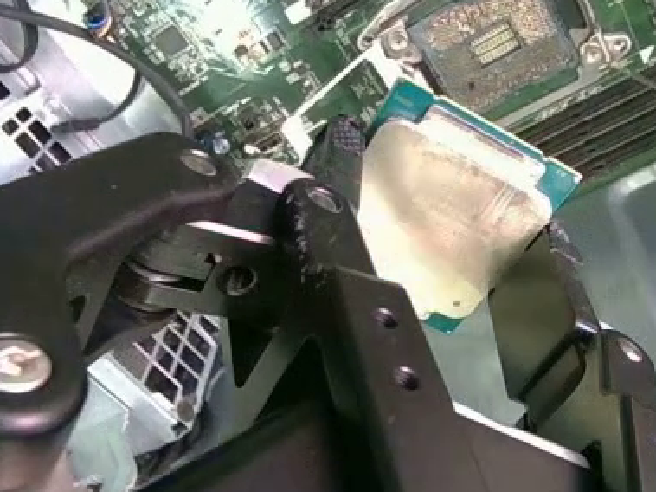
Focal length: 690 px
**Question:** 20 cm: is the spot at pixel <146, 267> farther than that from the camera?
A. No
B. Yes
**Answer:** A.

**Question:** 9 cm: is the chip at <450, 210> farther than that from the camera?
A. No
B. Yes
**Answer:** B.

**Question:** 16 cm: is the bare socket at <499, 30> farther than that from the camera?
A. Yes
B. No
**Answer:** A.

**Question:** 4.8 cm: is the spot at pixel <310, 201> farther than that from the camera?
A. Yes
B. No
**Answer:** A.

